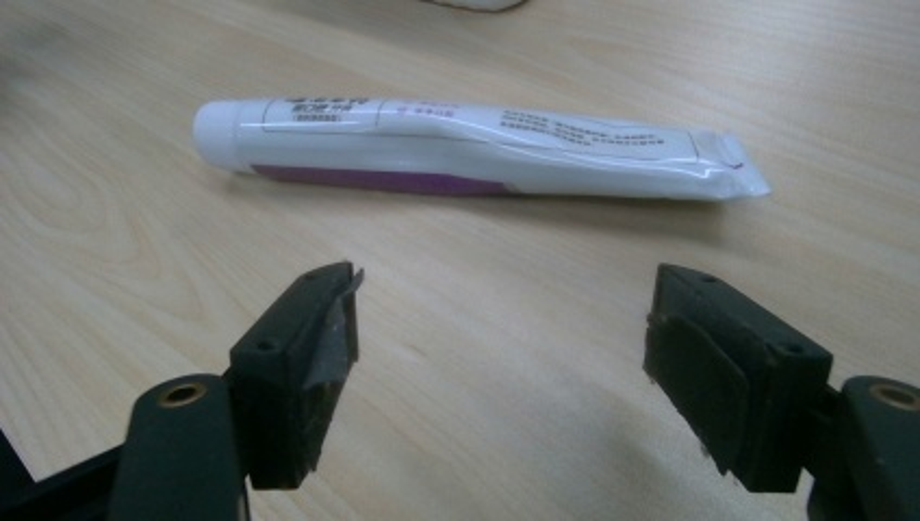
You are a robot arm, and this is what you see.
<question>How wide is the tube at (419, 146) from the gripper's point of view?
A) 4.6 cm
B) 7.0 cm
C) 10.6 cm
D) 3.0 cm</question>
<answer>D</answer>
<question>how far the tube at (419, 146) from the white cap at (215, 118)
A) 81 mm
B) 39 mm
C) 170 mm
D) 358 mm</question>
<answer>A</answer>
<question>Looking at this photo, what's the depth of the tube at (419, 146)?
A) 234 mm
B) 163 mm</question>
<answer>B</answer>
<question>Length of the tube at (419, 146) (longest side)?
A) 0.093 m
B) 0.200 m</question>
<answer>B</answer>
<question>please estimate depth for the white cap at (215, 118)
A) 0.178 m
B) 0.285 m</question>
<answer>A</answer>
